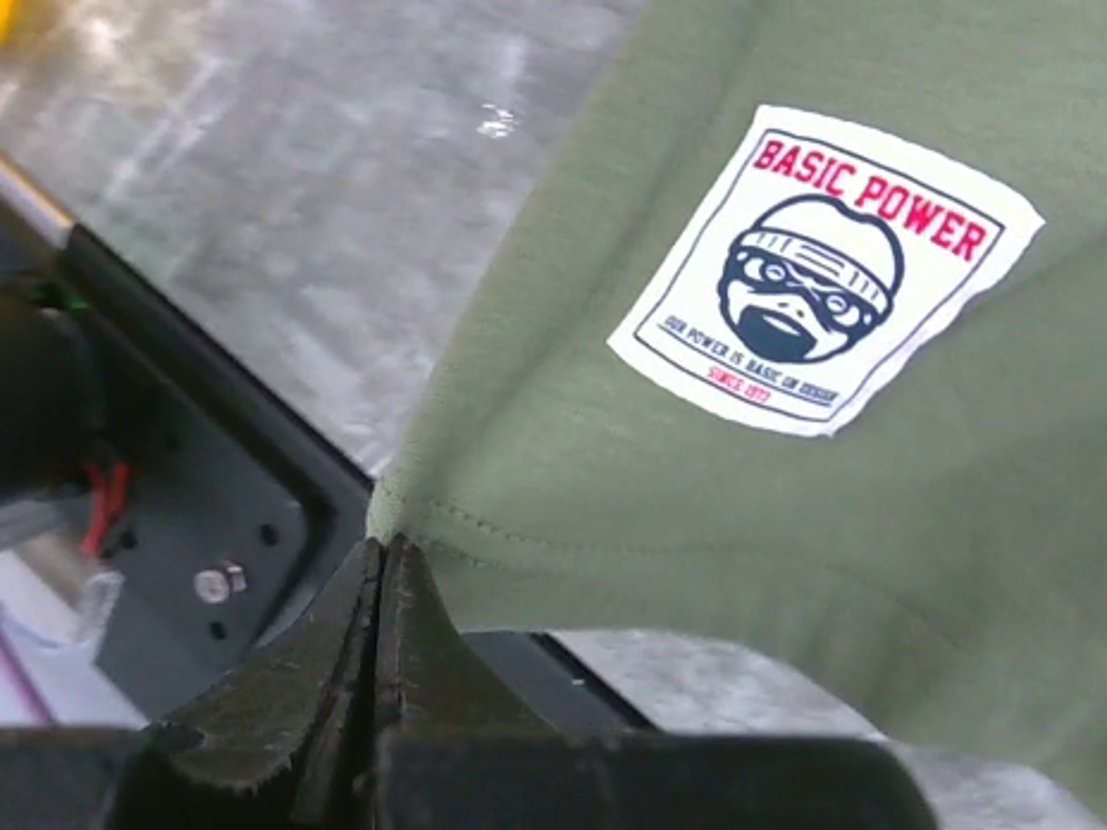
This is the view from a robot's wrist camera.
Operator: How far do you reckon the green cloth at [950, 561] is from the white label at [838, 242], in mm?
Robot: 62 mm
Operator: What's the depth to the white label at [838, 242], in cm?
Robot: 16.2 cm
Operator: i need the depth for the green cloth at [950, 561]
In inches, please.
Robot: 6.7 in
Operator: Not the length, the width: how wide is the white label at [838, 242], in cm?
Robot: 4.6 cm
